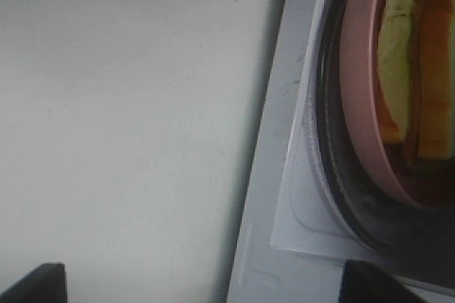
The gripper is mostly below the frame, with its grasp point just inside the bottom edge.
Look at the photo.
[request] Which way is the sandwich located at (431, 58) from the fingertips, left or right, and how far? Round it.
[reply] 15 cm right.
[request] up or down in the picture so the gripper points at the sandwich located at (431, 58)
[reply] Up.
